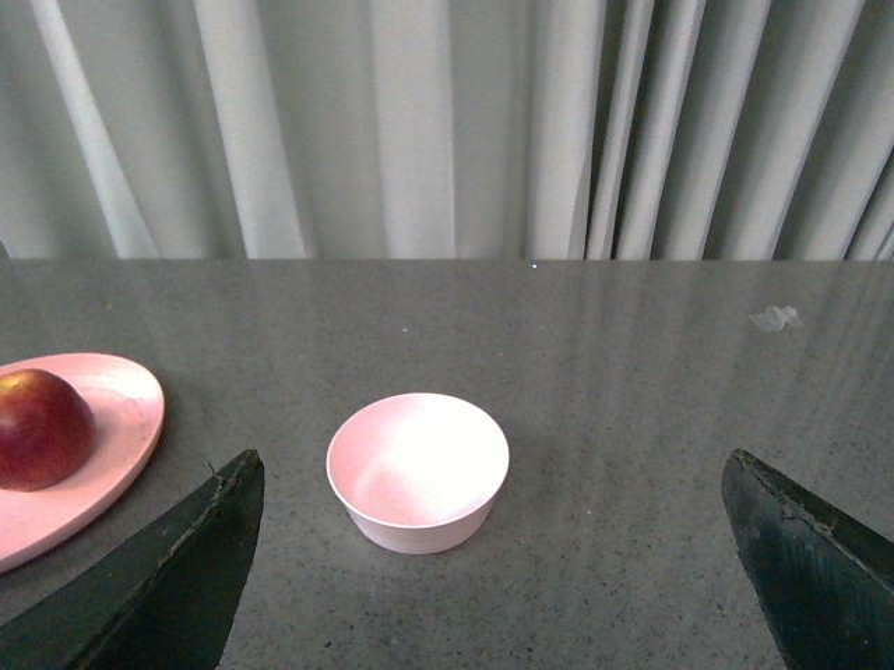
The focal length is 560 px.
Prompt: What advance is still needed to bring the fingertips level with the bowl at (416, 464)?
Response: Around 242 millimeters

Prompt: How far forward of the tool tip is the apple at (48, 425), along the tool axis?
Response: Around 224 millimeters

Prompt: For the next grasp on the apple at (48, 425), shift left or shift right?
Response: Left

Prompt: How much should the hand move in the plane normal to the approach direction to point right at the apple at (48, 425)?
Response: 285 millimeters to the left, then 171 millimeters down

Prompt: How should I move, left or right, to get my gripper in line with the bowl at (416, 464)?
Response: Left

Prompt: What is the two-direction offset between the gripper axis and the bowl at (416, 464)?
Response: 32 millimeters to the left, then 221 millimeters down

